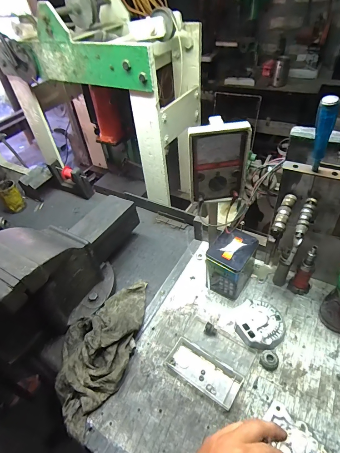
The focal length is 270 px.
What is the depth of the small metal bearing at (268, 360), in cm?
59.6
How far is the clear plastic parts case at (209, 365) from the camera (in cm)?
61.2
